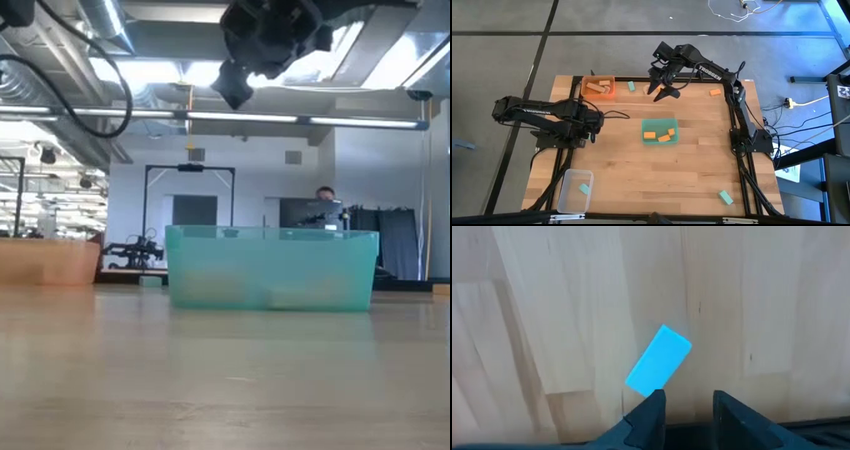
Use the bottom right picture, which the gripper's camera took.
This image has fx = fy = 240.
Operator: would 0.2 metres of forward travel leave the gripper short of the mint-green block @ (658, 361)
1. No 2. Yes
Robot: 1.
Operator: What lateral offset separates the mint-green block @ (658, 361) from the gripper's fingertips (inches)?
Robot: 0.7 inches to the left
